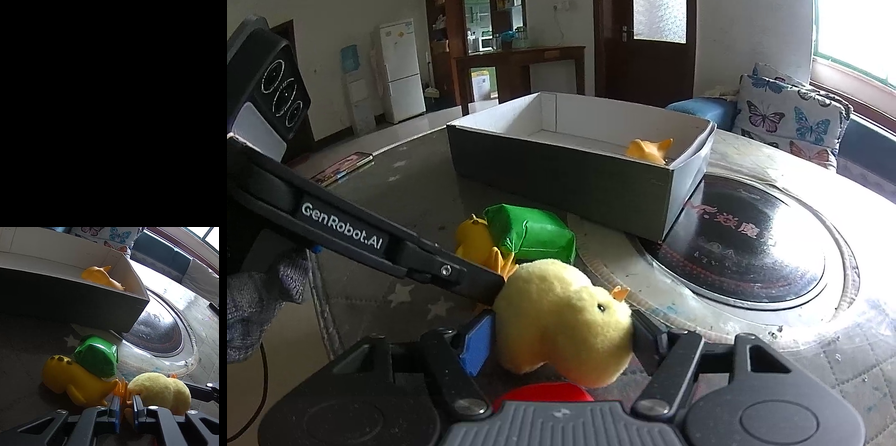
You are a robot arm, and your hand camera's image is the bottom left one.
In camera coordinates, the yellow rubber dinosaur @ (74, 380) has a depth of 0.15 m.
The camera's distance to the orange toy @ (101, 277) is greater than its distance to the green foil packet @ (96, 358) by 0.12 m.
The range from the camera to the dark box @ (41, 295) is 0.21 m.
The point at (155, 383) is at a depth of 0.15 m.
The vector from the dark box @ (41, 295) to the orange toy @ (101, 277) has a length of 0.11 m.
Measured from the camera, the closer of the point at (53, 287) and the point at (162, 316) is the point at (53, 287).
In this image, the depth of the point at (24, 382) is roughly 0.17 m.
